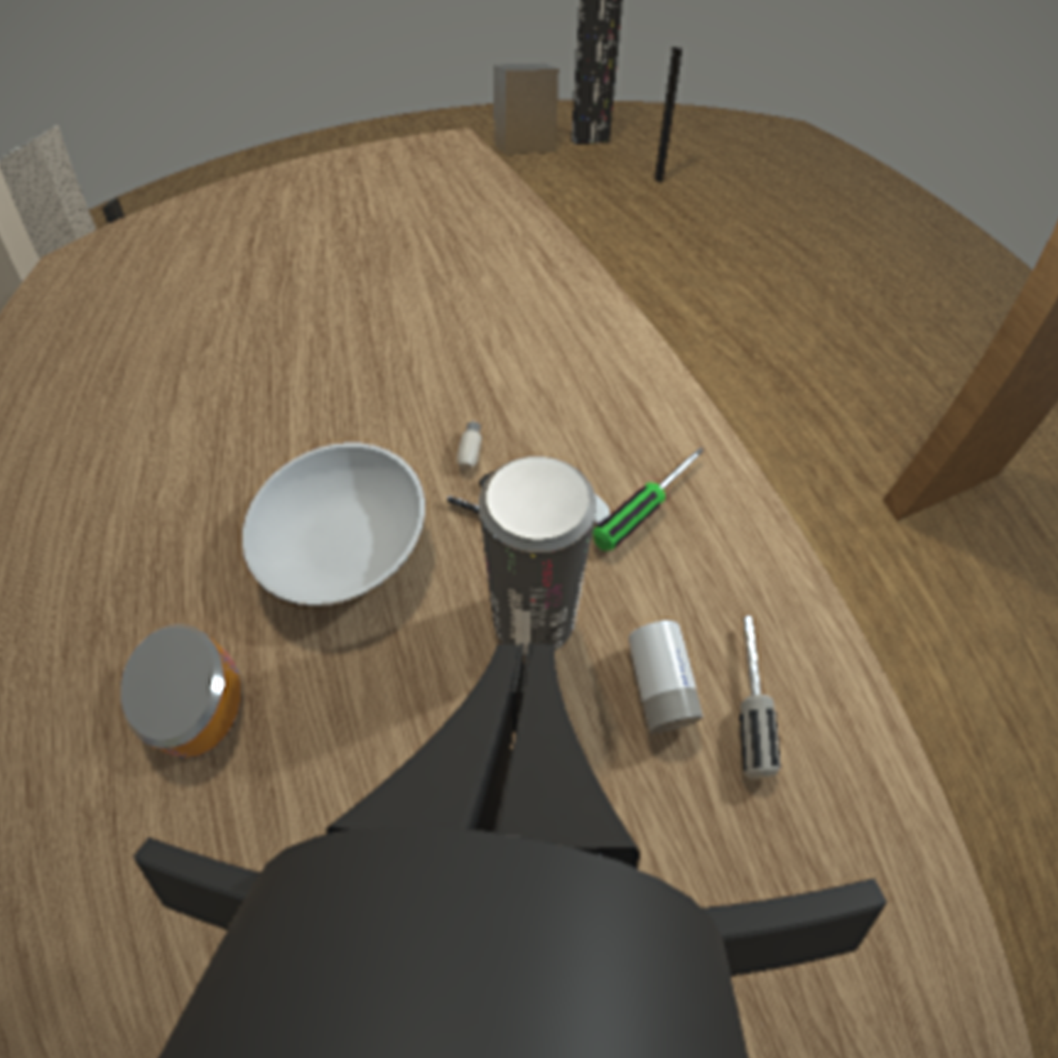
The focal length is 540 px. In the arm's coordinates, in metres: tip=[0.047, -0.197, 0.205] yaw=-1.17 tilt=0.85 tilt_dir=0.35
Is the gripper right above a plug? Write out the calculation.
Plug: pixel (470, 445)
Where the gripper would land if lowered straight down: (526, 767)
Error right in the image ≈ -0.052 m
Error up in the image ≈ 0.233 m
Image right, in the arm's axes = (cos(yaw), sin(yaw)) = (cos(-1.17), sin(-1.17)) = (0.390, -0.921)
Image up, in the arm's axes = (-sin(yaw), cos(yaw)) = (0.921, 0.390)
Move = error right × image right + error up × image up = -0.052 × (0.390, -0.921) + 0.233 × (0.921, 0.390) = (0.194, 0.139) m
New position = tip + move = (0.047, -0.197) + (0.194, 0.139) = (0.241, -0.058) m
Distance to move = √(0.194² + 0.139²) = 0.239 m
Lined up (within 0.02 m)? 0.239 ≥ 0.02, so no
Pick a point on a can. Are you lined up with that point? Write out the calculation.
Can: pixel (536, 548)
Where the gripper would land if lowered straight down: (526, 767)
Error right in the image ≈ 0.002 m
Error up in the image ≈ 0.071 m
Image right, in the arm's axes = (cos(yaw), sin(yaw)) = (cos(-1.17), sin(-1.17)) = (0.390, -0.921)
Image up, in the arm's axes = (-sin(yaw), cos(yaw)) = (0.921, 0.390)
Move = error right × image right + error up × image up = 0.002 × (0.390, -0.921) + 0.071 × (0.921, 0.390) = (0.066, 0.026) m
New position = tip + move = (0.047, -0.197) + (0.066, 0.026) = (0.113, -0.171) m
Distance to move = √(0.066² + 0.026²) = 0.071 m
Lined up (within 0.02 m)? 0.071 ≥ 0.02, so no
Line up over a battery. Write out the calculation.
Battery: pixel (664, 676)
Where the gripper would land if lowered straight down: (526, 767)
Error right in the image ≈ 0.077 m
Error up in the image ≈ 0.049 m
Image right, in the arm's axes = (cos(yaw), sin(yaw)) = (cos(-1.17), sin(-1.17)) = (0.390, -0.921)
Image up, in the arm's axes = (-sin(yaw), cos(yaw)) = (0.921, 0.390)
Move = error right × image right + error up × image up = 0.077 × (0.390, -0.921) + 0.049 × (0.921, 0.390) = (0.075, -0.052) m
New position = tip + move = (0.047, -0.197) + (0.075, -0.052) = (0.122, -0.249) m
Distance to move = √(0.075² + (-0.052)²) = 0.091 m
Lined up already (within 0.02 m)? 0.091 ≥ 0.02, so no
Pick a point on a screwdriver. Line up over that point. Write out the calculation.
Screwdriver: pixel (757, 722)
Where the gripper would land if lowered straight down: (526, 767)
Error right in the image ≈ 0.136 m
Error up in the image ≈ 0.021 m
Image right, in the arm's axes = (cos(yaw), sin(yaw)) = (cos(-1.17), sin(-1.17)) = (0.390, -0.921)
Image up, in the arm's axes = (-sin(yaw), cos(yaw)) = (0.921, 0.390)
Move = error right × image right + error up × image up = 0.136 × (0.390, -0.921) + 0.021 × (0.921, 0.390) = (0.072, -0.117) m
New position = tip + move = (0.047, -0.197) + (0.072, -0.117) = (0.119, -0.314) m
Distance to move = √(0.072² + (-0.117)²) = 0.137 m
Lined up already (within 0.02 m)? 0.137 ≥ 0.02, so no
